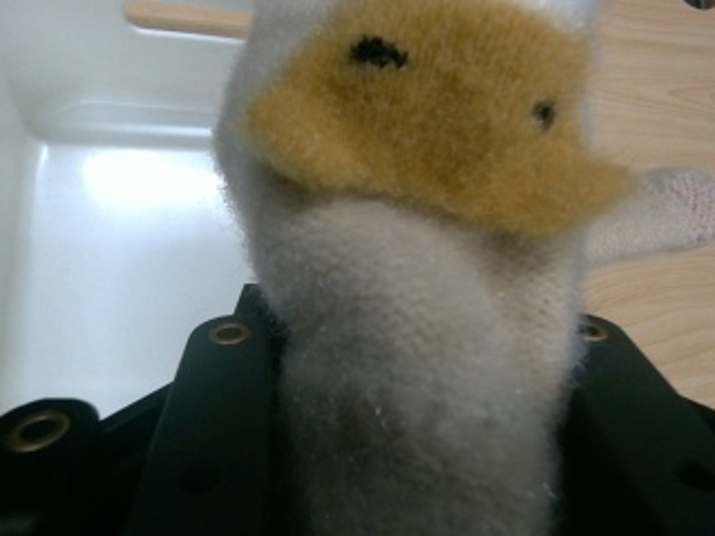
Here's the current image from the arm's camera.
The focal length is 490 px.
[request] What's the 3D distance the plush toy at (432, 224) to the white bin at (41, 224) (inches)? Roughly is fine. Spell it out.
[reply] nine inches
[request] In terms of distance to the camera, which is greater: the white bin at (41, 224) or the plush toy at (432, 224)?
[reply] the white bin
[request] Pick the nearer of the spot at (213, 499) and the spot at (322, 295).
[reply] the spot at (213, 499)
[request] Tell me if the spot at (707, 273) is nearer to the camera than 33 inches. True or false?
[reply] true
